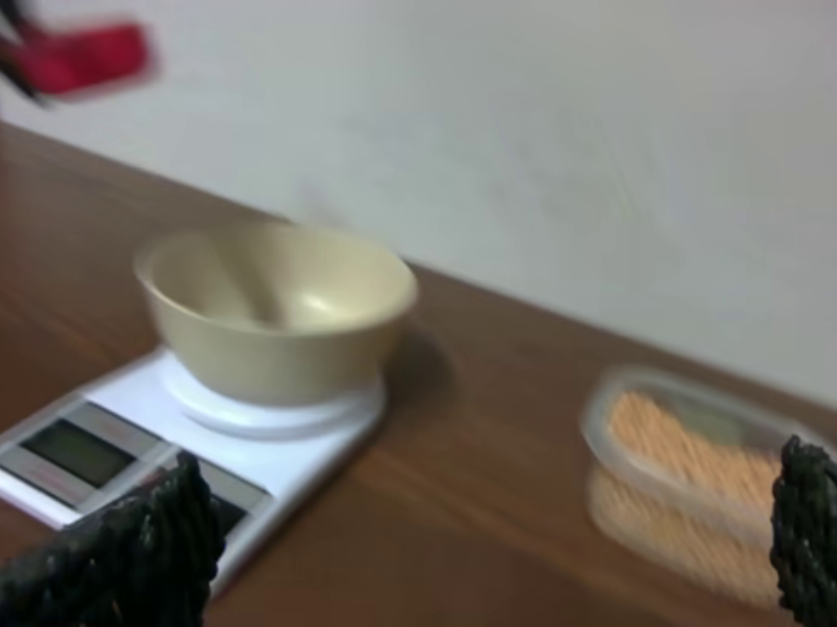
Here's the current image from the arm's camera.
The white scale near column 98, row 443 is located 0.311 m from the end effector's fingertips.
Counting only the direction the gripper points, the bowl near column 281, row 298 is ahead of the jaw tips by 0.324 m.
To bring the tool in line with the bowl near column 281, row 298, nudge it left.
